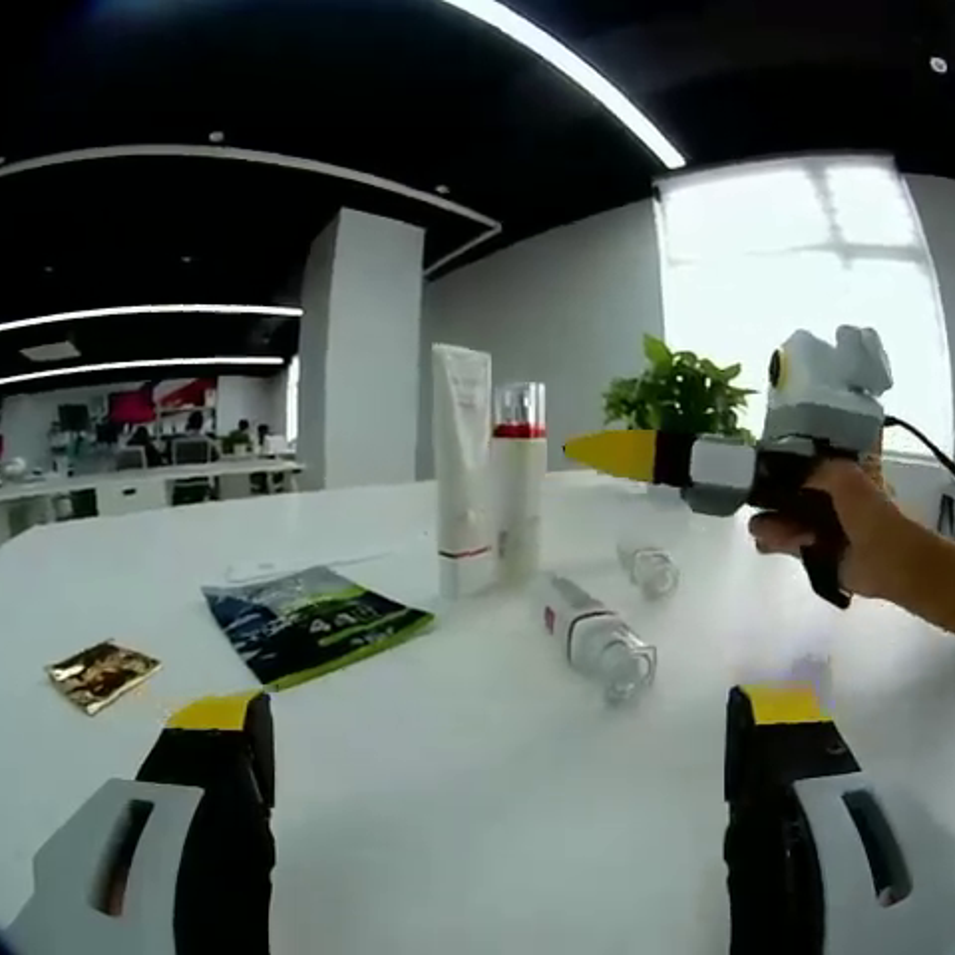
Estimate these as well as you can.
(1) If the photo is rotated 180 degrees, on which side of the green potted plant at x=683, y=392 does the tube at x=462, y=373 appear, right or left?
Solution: Right.
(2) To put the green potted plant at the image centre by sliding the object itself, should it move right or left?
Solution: Left.
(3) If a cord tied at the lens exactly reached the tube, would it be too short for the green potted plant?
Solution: Yes.
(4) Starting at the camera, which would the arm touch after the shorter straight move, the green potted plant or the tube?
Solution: The tube.
